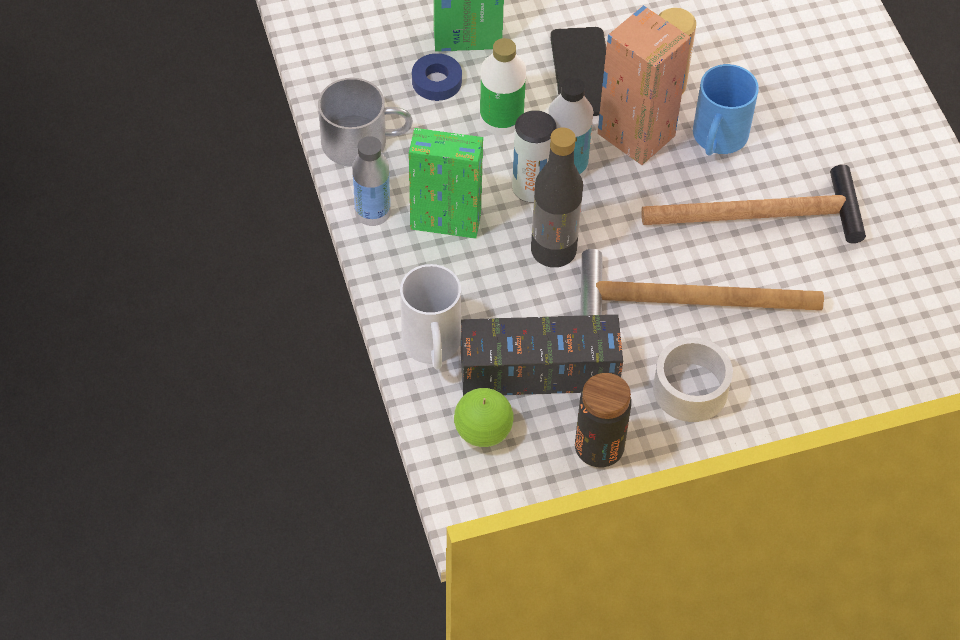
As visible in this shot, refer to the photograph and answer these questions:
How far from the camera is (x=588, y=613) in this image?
2.32 metres

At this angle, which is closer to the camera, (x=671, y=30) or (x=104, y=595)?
(x=671, y=30)

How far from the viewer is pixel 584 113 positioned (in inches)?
98.51

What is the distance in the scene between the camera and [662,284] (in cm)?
248.7

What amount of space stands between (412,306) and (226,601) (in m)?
0.97

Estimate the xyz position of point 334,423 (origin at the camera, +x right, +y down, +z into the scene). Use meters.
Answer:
(-0.254, 0.180, 3.407)

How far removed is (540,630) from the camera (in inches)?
91.39

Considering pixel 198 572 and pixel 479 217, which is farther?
pixel 198 572

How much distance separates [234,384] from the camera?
3.45 meters

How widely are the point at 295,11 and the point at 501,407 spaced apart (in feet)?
2.44

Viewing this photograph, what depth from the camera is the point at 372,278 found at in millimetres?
2513

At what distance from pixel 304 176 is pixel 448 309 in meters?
1.40

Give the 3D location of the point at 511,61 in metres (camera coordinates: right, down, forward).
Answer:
(0.041, -0.337, 2.550)

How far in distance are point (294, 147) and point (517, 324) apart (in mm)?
1447

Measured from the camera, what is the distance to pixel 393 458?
3.37 meters

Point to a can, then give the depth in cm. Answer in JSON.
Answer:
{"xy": [530, 151], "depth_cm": 249.0}

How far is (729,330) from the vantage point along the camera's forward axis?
247.9 centimetres

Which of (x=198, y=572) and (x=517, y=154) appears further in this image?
(x=198, y=572)
